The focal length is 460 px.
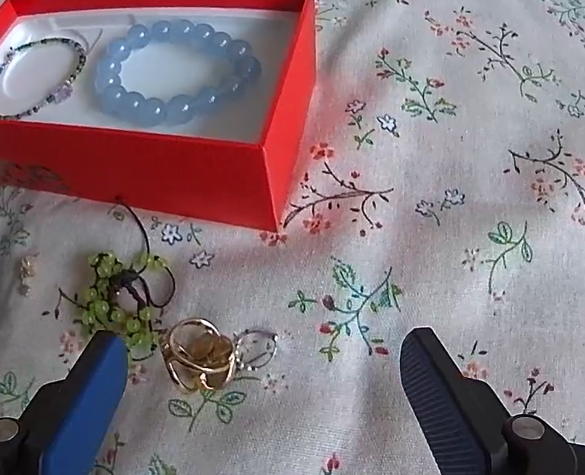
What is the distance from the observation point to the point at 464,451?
3.04 inches

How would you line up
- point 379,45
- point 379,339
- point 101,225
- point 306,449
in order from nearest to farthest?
point 306,449, point 379,339, point 101,225, point 379,45

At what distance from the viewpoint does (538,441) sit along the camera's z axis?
0.071 m

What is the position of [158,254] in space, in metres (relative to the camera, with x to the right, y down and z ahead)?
(-0.056, 0.007, 0.191)

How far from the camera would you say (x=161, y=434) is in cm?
15.4

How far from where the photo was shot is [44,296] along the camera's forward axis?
182 millimetres

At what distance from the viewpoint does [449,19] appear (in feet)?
0.793

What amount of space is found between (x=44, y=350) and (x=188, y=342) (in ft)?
0.211

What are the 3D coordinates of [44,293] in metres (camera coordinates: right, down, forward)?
(-0.108, 0.026, 0.182)

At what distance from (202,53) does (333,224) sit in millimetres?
93

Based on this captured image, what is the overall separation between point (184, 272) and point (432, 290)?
0.100 metres

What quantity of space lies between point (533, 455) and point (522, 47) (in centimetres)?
23.9

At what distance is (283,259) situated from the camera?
0.609 feet

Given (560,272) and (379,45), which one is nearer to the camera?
(560,272)

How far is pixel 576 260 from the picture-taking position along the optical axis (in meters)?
0.176

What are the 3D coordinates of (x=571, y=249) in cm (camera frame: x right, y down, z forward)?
(12.2, 0.6, 17.7)

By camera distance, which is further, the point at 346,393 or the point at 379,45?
the point at 379,45

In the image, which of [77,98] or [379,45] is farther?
[379,45]

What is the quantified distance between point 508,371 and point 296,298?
8.9cm

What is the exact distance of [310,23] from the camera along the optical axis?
0.596 feet

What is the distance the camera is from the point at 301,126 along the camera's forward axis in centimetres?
20.2

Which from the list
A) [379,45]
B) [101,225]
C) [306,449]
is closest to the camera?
[306,449]
